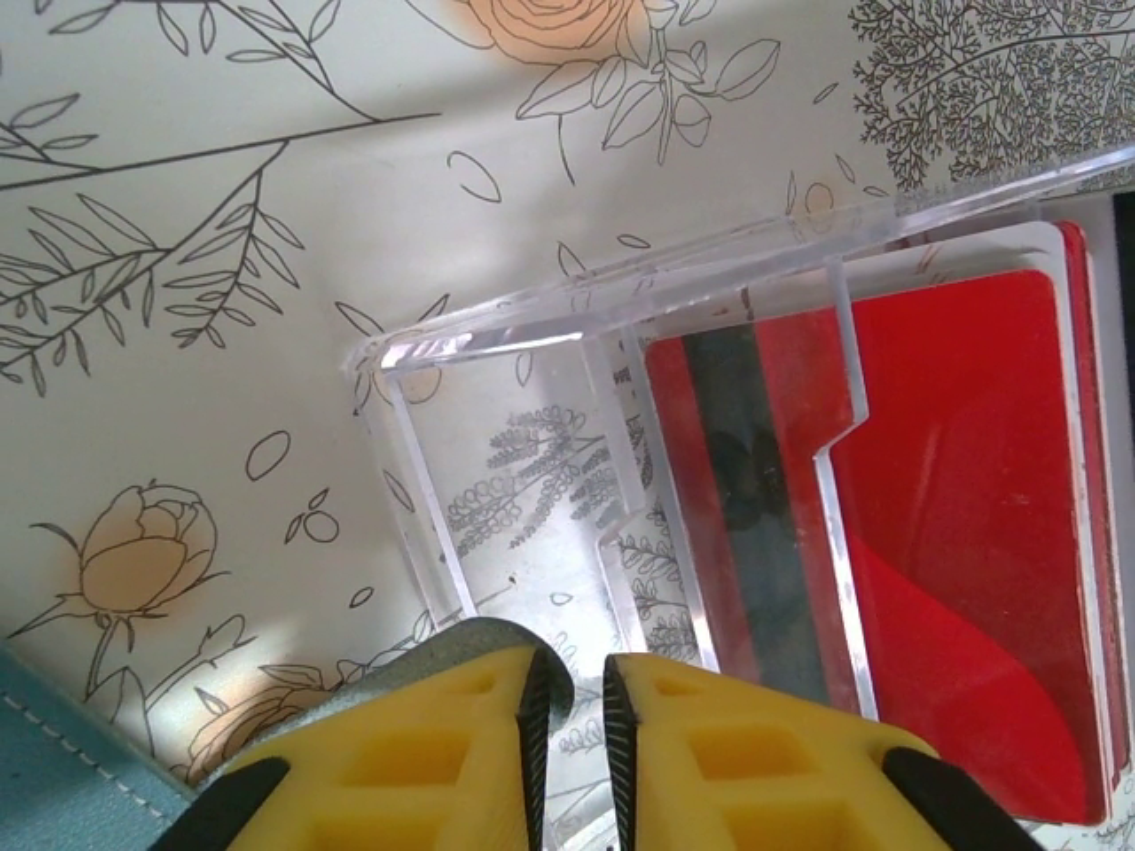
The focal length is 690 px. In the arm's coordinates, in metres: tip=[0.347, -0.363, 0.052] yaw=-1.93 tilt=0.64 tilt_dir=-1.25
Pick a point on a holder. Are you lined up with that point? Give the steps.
Holder: pixel (36, 788)
Where the gripper would land if it went straight down: (491, 610)
Gap right in the picture ≈ -0.064 m
Gap up in the picture ≈ -0.010 m
Picture right, in the arm's axes = (cos(yaw), sin(yaw)) = (cos(-1.93), sin(-1.93)) = (-0.352, -0.936)
Picture up, in the arm's axes = (-sin(yaw), cos(yaw)) = (0.936, -0.352)
Move = gap right · picture right + gap up · picture up = -0.064 · (-0.352, -0.936) + (-0.010) · (0.936, -0.352) = (0.013, 0.063) m
New position = tip + move = (0.347, -0.363) + (0.013, 0.063) = (0.360, -0.300) m
Distance to move = √(0.013² + 0.063²) = 0.064 m
Lined up (within 0.02 m)? 0.064 ≥ 0.02, so no
